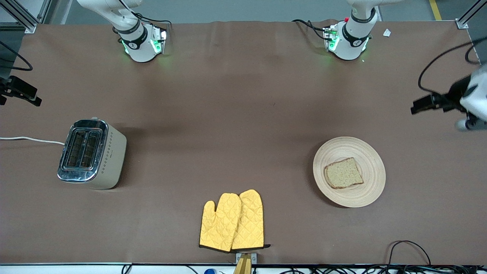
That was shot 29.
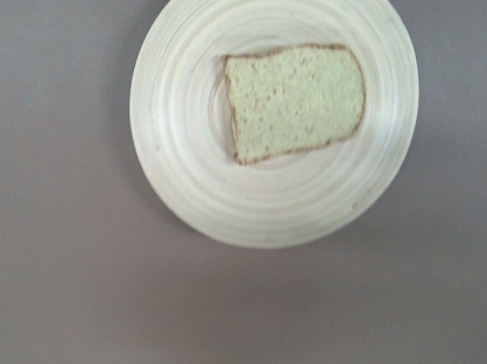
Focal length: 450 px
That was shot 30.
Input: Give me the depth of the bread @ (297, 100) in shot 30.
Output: ~48 centimetres.
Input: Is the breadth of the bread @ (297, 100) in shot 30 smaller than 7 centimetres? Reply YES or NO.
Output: NO.
